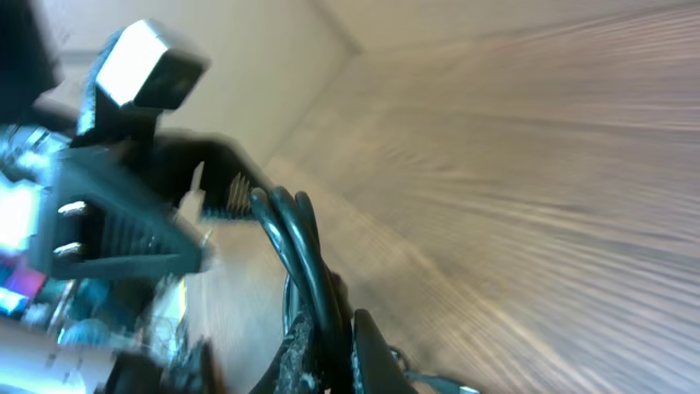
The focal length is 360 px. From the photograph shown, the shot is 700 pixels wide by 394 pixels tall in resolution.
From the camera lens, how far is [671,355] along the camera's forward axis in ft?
0.753

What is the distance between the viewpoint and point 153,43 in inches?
7.35

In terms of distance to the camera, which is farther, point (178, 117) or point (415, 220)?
point (178, 117)

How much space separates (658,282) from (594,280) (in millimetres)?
39

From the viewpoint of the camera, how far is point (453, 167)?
1.557 feet

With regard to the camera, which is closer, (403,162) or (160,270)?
(160,270)

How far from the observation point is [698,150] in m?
0.287

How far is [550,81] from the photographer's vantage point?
17.48 inches

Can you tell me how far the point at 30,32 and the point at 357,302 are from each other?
0.391 metres

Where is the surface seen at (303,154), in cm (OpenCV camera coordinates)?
(-10.5, -9.8, 86.5)

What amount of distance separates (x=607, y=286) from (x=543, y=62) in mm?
325

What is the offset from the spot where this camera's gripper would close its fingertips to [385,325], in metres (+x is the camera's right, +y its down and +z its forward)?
(0.044, 0.113, 0.306)

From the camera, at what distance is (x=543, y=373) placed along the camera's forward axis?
0.271 m

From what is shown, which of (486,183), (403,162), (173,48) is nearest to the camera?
(173,48)

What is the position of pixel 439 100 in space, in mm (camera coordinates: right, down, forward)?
(156, -160, 596)

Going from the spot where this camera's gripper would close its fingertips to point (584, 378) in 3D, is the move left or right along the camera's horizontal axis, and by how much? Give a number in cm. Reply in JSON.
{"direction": "right", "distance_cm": 17.1}

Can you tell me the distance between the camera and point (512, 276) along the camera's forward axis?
33.2 cm

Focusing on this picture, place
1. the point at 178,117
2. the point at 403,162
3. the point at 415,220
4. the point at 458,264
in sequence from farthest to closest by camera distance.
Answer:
the point at 178,117 → the point at 403,162 → the point at 415,220 → the point at 458,264

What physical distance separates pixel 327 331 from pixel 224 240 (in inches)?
34.71

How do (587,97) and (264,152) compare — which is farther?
(264,152)

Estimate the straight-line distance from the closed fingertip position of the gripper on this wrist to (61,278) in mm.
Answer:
148

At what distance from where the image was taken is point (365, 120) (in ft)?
2.428

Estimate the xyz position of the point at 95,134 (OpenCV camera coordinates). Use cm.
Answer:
(-14.2, -3.4, 19.8)

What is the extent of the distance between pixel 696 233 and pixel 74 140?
41.2cm

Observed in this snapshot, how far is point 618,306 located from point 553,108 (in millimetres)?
244

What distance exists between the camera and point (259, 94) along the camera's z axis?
1.007 metres

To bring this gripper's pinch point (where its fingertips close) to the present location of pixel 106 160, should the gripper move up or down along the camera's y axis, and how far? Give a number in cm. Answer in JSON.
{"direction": "up", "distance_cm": 5.1}
